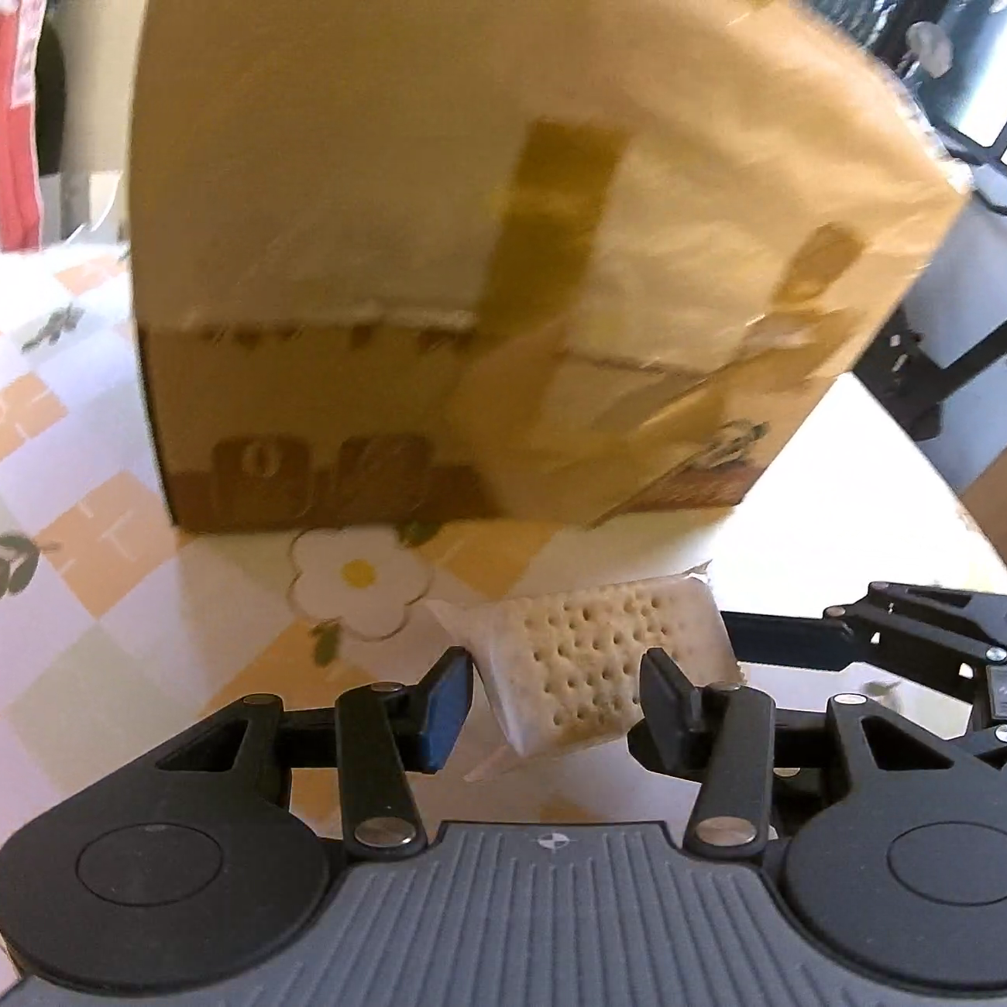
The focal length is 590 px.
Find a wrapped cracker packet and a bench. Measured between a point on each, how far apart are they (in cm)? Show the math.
Wrapped cracker packet: pixel (592, 659), depth ≈ 16.3 cm
Bench: pixel (85, 496), depth ≈ 17.7 cm
Difference across the image ≈ 20.5 cm
Depth difference = 17.7 - 16.3 = 1.4 cm
Straight-line distance = √(difference across the image² + depth difference²) = √(20.5² + 1.4²) = 20.5 cm
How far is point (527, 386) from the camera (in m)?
0.184
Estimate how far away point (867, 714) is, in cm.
8.6
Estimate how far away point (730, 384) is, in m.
0.215
